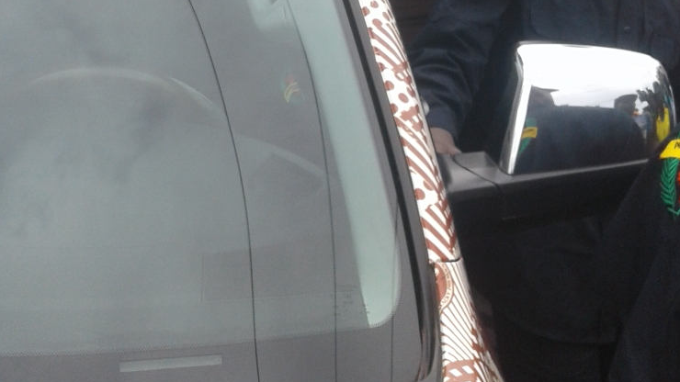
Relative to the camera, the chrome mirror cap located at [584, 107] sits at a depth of 9 feet.
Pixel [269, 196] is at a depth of 8 feet.
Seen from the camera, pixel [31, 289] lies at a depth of 8 feet.
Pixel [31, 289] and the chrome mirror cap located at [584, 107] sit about 3 feet from each other.
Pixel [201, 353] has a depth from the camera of 8 feet.
